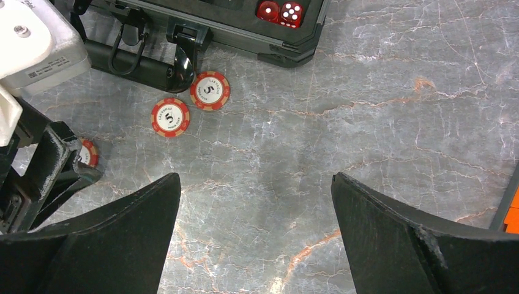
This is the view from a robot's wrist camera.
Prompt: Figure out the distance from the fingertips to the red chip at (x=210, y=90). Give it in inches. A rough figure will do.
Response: 6in

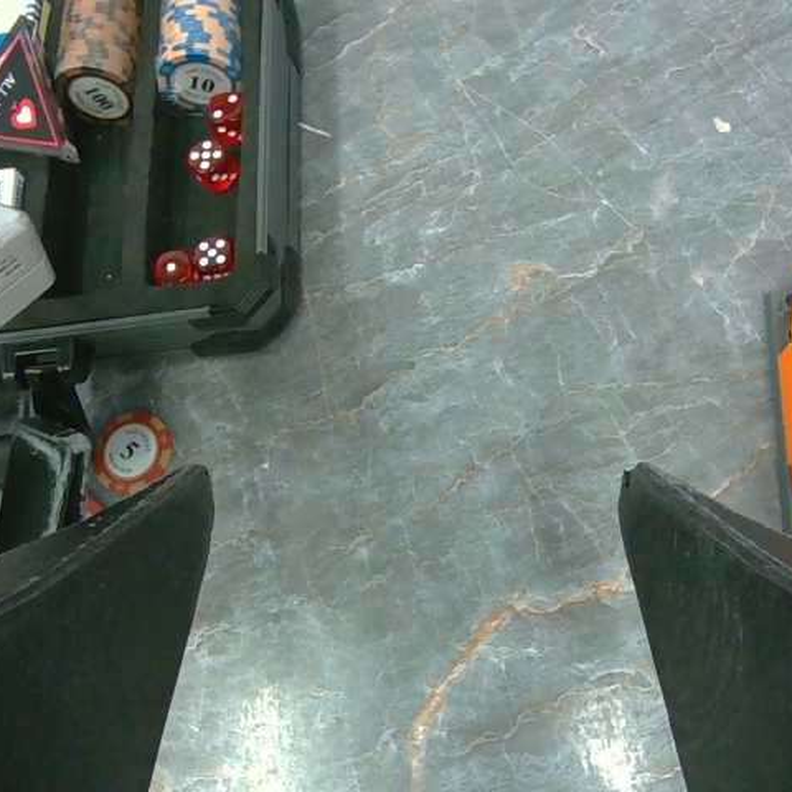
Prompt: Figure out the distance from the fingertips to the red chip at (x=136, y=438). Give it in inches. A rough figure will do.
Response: 9in

